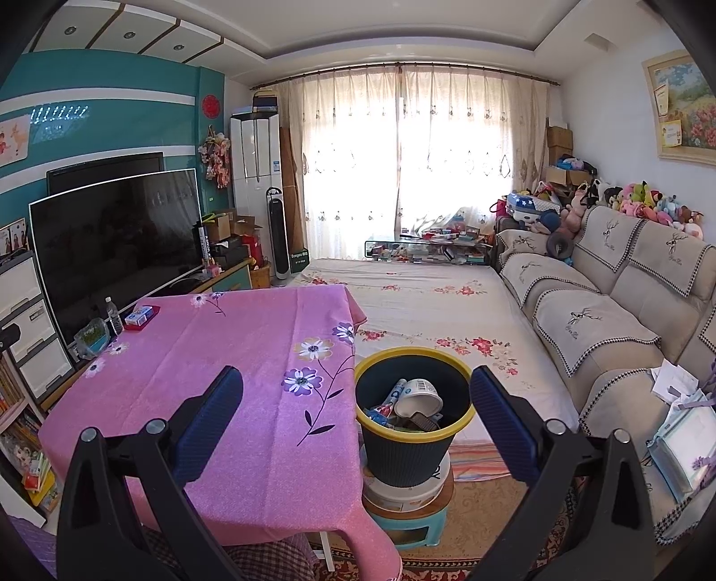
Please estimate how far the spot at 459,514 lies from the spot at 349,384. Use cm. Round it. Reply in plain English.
The distance separating the spot at 459,514 and the spot at 349,384 is roughly 79 cm.
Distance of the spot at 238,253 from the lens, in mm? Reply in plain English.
The camera sees the spot at 238,253 at a depth of 2235 mm.
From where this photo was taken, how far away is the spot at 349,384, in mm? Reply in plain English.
The depth of the spot at 349,384 is 399 mm.
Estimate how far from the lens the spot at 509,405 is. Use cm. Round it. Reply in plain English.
Seen from the camera, the spot at 509,405 lies at a depth of 8 cm.
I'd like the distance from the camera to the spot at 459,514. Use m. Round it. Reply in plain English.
From the lens, the spot at 459,514 is about 0.67 m away.
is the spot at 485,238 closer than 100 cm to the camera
nope
